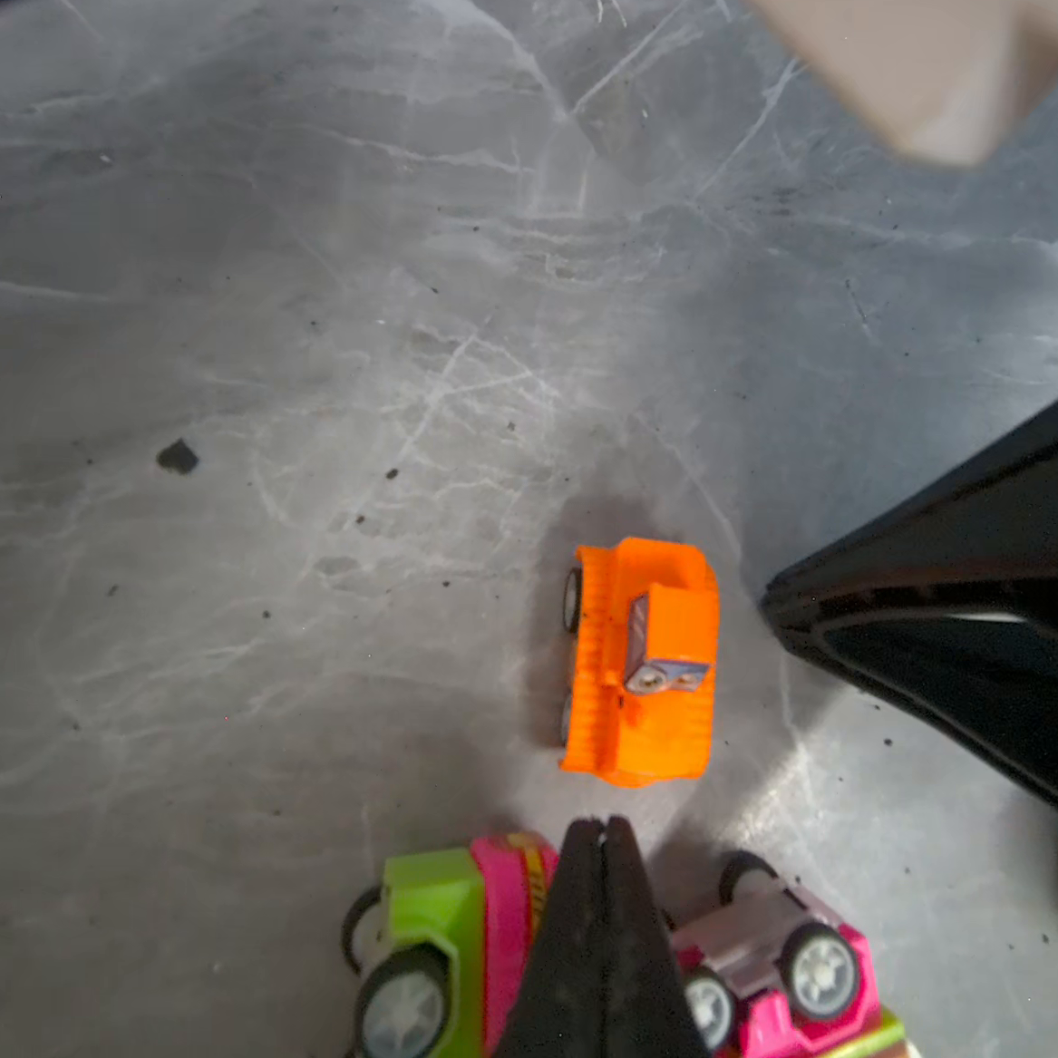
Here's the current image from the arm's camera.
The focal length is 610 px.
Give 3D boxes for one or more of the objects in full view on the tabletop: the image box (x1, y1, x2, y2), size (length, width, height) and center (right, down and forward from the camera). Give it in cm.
orange toy truck: [560, 538, 720, 788], [4.1, 2.7, 3.5], [2.0, 2.3, 11.8] cm

